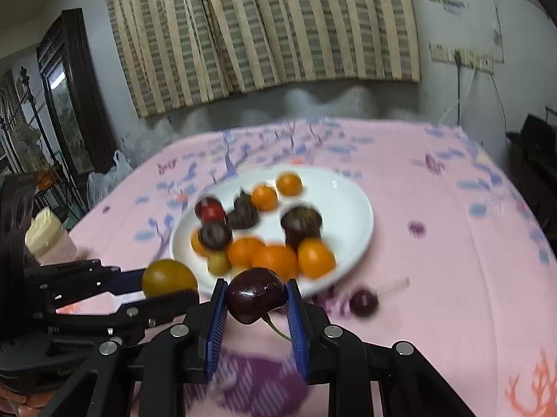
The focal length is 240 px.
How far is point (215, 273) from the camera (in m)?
0.259
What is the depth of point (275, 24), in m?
0.736
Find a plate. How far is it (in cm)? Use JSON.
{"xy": [350, 202], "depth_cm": 30.3}
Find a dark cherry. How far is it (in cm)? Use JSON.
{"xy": [255, 295], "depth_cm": 10.5}
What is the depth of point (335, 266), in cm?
21.7
